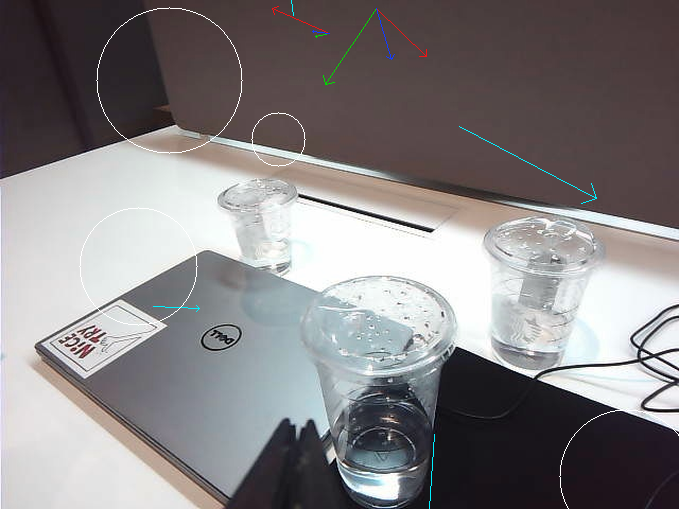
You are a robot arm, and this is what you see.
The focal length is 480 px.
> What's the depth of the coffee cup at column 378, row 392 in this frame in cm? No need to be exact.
That's 27 centimeters.
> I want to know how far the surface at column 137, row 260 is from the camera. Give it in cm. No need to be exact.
I'd say 67 centimeters.
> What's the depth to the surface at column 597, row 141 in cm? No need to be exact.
The surface at column 597, row 141 sits about 62 centimeters away.
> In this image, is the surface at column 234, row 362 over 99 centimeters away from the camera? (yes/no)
no
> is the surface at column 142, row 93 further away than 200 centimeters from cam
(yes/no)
yes
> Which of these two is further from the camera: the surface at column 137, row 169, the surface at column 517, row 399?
The surface at column 137, row 169 is the farther one.
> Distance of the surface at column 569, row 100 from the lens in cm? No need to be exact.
Somewhere near 62 centimeters.
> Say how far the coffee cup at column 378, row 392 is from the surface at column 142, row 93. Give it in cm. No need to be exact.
Straight line: 386 centimeters.
